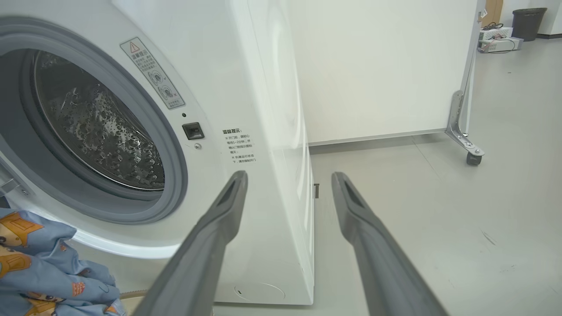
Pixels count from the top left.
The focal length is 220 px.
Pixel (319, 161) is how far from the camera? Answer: about 96.4 cm
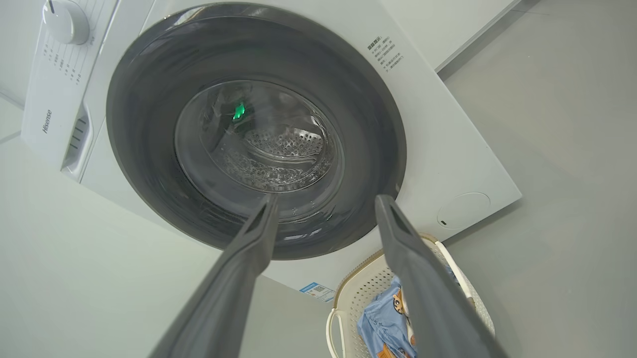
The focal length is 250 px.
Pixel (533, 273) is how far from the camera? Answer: about 41.8 cm
